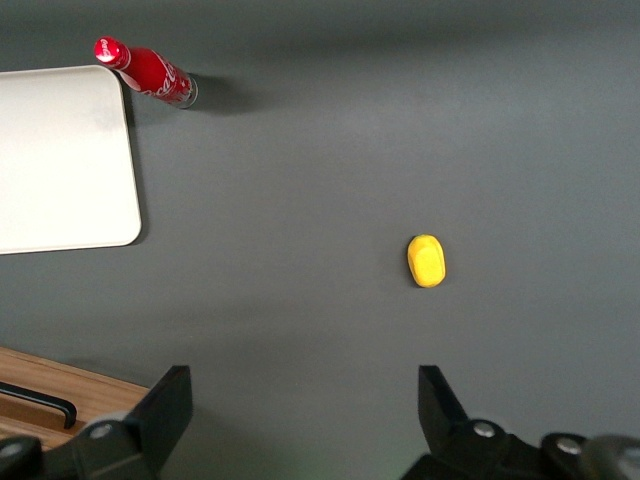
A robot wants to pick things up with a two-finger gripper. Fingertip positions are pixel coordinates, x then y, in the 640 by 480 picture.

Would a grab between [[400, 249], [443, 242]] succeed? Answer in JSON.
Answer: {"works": true}

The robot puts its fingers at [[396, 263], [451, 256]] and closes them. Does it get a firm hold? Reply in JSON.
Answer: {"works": true}

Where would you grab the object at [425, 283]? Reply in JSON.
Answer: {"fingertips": [[402, 266], [446, 253]]}

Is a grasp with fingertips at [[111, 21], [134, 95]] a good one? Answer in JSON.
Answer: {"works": true}

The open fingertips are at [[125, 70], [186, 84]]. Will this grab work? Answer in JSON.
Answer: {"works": false, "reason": "finger_hits_object"}

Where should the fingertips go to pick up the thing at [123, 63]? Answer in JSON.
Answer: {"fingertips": [[116, 20], [134, 95]]}

